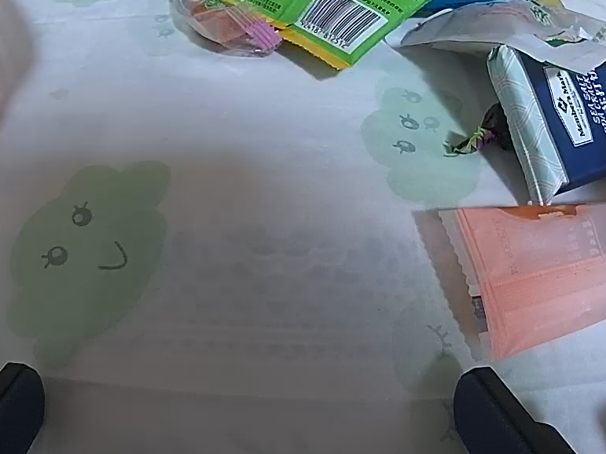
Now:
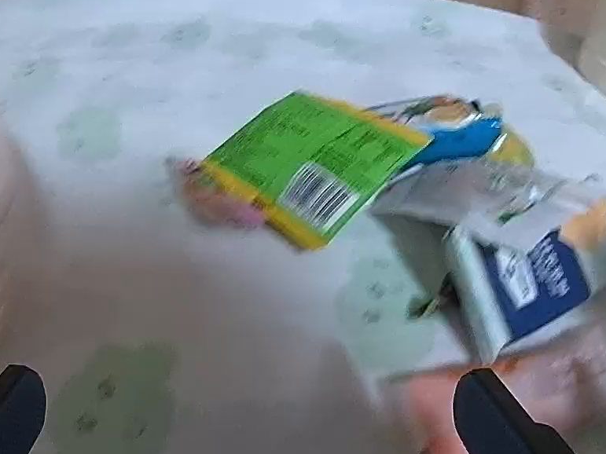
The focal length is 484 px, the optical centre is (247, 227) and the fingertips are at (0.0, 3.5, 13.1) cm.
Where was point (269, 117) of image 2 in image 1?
out of view
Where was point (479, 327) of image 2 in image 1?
[531, 163]
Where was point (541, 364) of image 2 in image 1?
[603, 215]
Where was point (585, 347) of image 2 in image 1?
out of view
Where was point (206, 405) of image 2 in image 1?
[204, 235]
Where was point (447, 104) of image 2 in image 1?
out of view
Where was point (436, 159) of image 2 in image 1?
[469, 1]
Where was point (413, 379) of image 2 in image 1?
[458, 215]
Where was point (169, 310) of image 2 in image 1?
[165, 130]
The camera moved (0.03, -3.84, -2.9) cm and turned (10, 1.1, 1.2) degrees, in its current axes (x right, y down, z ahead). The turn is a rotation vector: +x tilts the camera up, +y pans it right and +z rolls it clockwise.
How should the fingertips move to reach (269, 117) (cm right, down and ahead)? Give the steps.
In image 1: out of view, so can't triangulate
Depth ≈ 26.0 cm
Right of the camera = (x − centre x) × depth ÷ focal length = (269 − 247) × 26.0 ÷ 484 = 1.2 cm
Down from the camera = (y − centre y) × depth ÷ focal length = (117 − 227) × 26.0 ÷ 484 = -5.9 cm
From the fingertips = (right, down, depth) − fingertips = (1.2, -5.9, 26.0) − (0.0, 3.5, 13.1) = (1.2, -9.4, 12.9) cm
Between the fingers? no
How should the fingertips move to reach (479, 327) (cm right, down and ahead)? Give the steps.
In image 1: (531, 163)
Lens distortion: too large to triangulate
Depth ≈ 17.2 cm
Right of the camera ≈ 9.1 cm
Down from the camera ≈ 4.0 cm
From the fingertips = (right, down, depth) − fingertips = (9.1, 4.0, 17.2) − (0.0, 3.5, 13.1) = (9.1, 0.5, 4.1) cm
Between the fingers? no
